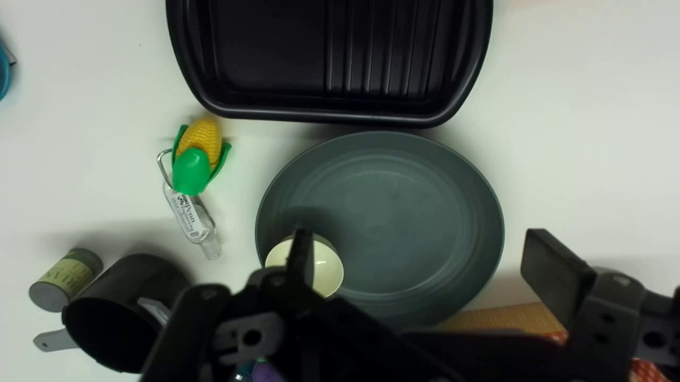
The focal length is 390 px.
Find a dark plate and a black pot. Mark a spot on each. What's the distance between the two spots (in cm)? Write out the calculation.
Dark plate: at (403, 213), depth ≈ 41.7 cm
Black pot: at (133, 284), depth ≈ 40.0 cm
Gap in the image plane ≈ 28.9 cm
Depth gap = 41.7 − 40.0 = 1.7 cm
Total distance = √(gap in the image plane² + depth gap²) = √(28.9² + 1.7²) = 28.9 cm
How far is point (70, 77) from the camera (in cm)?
36.8
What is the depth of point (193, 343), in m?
0.089
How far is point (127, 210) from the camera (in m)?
0.436
